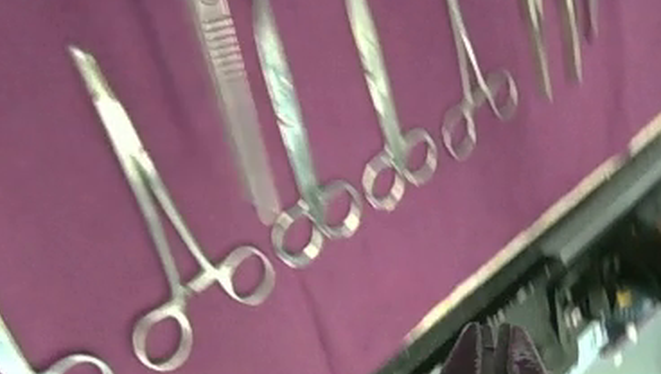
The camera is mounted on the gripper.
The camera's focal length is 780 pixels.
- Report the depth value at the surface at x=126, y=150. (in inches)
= 13
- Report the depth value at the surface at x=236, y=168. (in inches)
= 14
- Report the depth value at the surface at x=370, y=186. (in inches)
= 16
